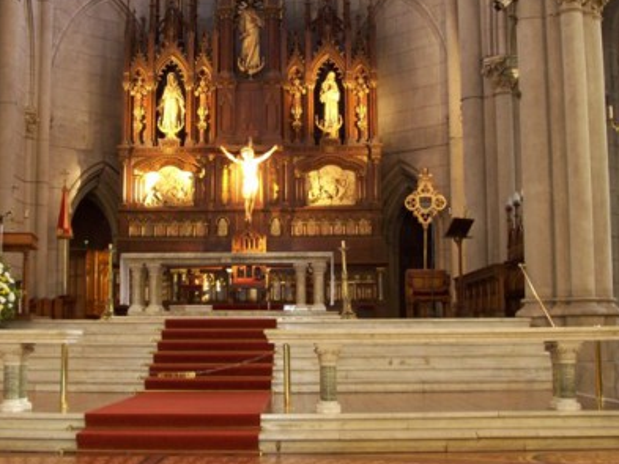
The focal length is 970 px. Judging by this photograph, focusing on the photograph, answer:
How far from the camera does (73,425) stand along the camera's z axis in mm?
8490

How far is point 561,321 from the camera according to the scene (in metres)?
13.5

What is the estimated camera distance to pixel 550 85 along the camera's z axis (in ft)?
46.6

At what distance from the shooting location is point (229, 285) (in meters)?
19.5

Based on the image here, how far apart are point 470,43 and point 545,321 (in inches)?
360

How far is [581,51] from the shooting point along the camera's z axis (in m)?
14.0

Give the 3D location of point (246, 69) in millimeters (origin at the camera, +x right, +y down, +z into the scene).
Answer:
(-1716, -4411, 26306)

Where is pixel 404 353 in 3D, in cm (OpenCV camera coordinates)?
(119, 153, 1230)

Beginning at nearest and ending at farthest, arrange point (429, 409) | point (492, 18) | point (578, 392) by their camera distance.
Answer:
1. point (429, 409)
2. point (578, 392)
3. point (492, 18)

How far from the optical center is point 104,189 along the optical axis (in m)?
27.3

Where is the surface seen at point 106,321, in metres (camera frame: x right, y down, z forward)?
(-2.87, 1.27, 13.59)

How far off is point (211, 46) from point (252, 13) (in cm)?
146

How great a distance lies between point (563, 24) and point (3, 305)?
888 centimetres

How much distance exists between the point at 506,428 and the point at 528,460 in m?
0.78

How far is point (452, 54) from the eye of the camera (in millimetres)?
25238

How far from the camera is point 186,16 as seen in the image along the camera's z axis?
27326 millimetres

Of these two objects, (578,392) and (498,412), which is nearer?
(498,412)

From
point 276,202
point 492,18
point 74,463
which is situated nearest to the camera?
point 74,463

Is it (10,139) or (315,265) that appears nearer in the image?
(315,265)

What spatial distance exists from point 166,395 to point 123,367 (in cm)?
150

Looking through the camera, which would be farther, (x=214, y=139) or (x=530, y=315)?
(x=214, y=139)

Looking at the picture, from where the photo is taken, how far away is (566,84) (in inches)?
552

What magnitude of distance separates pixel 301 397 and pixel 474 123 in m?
11.2
